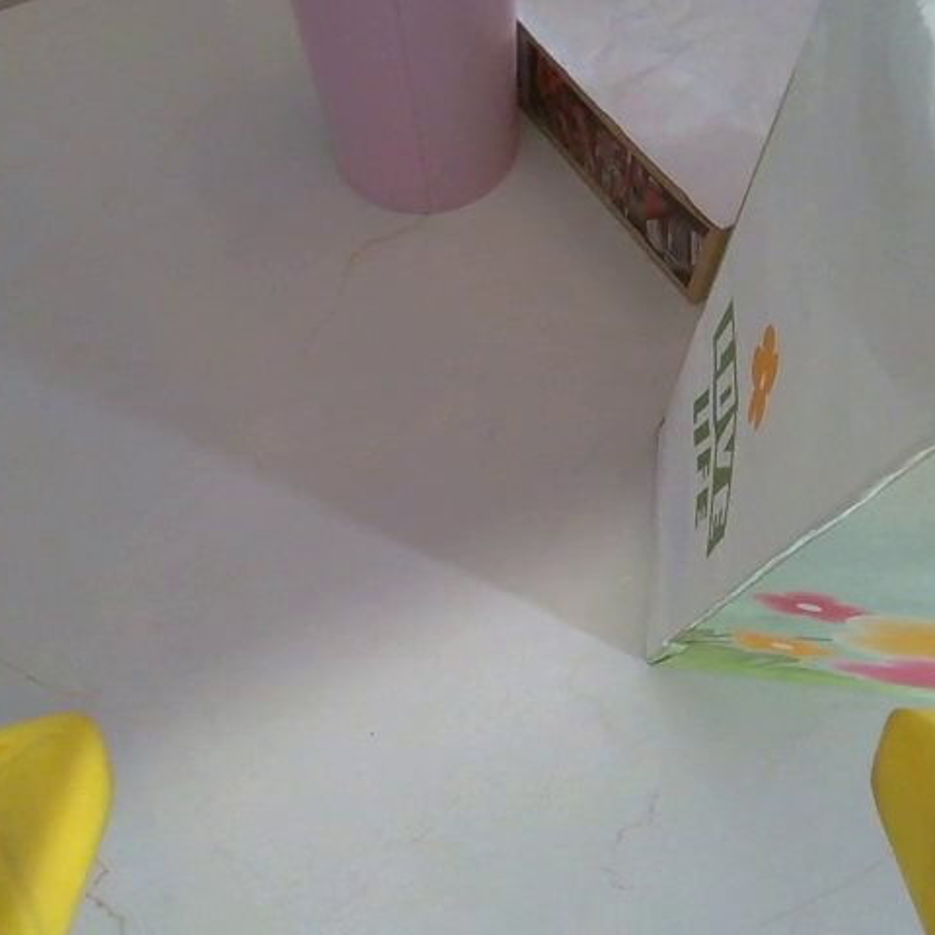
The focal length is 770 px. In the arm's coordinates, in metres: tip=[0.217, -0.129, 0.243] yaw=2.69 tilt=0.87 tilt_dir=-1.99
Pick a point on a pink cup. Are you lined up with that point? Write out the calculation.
Pink cup: at (411, 73)
Where the gripper would land if lowered vertically: (510, 793)
Gap right in the image ≈ -0.035 m
Gap up in the image ≈ 0.288 m
Image right, in the arm's axes = (cos(yaw), sin(yaw)) = (cos(2.69), sin(2.69)) = (-0.900, 0.436)
Image up, in the arm's axes = (-sin(yaw), cos(yaw)) = (-0.436, -0.900)
Move = gap right · image right + gap up · image up = -0.035 · (-0.900, 0.436) + 0.288 · (-0.436, -0.900) = (-0.094, -0.274) m
Target = tip + move = (0.217, -0.129) + (-0.094, -0.274) = (0.123, -0.403) m
Length of the move = √((-0.094)² + (-0.274)²) = 0.290 m
Lined up (within 0.02 m)? 0.290 ≥ 0.02, so no
